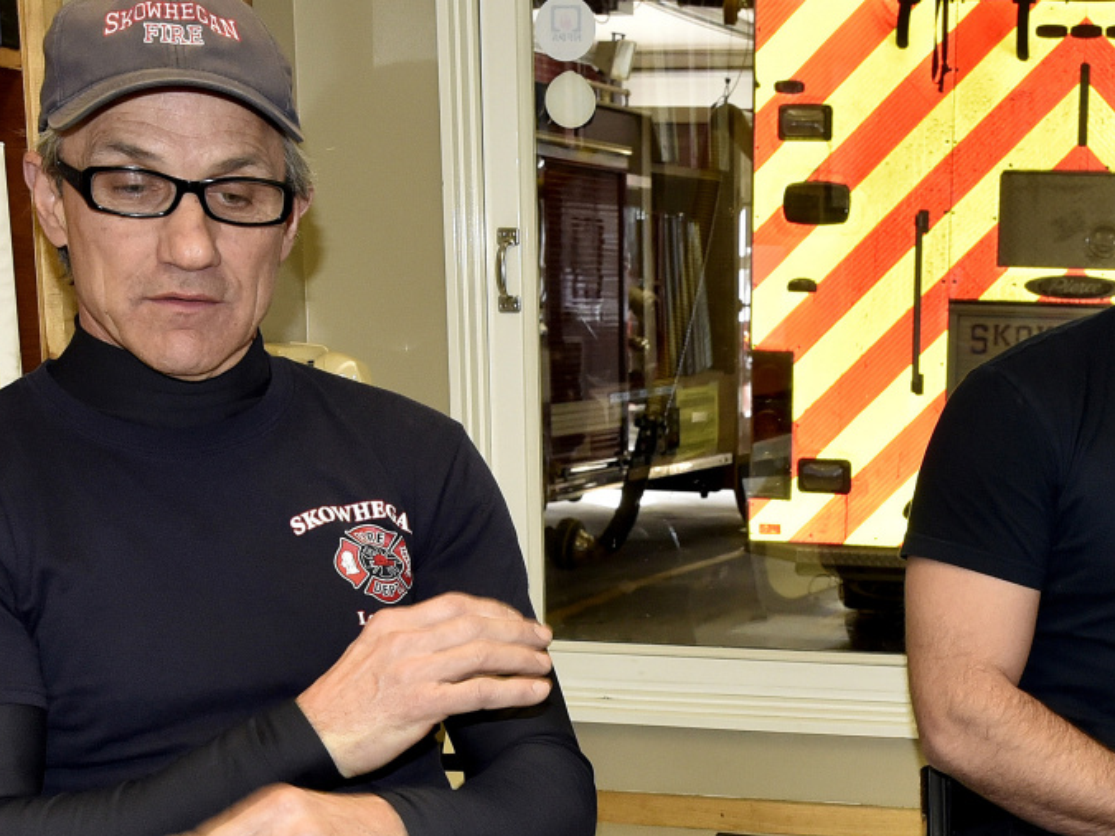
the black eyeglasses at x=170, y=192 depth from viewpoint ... 1.550 m
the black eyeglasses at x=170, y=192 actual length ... 0.158 m
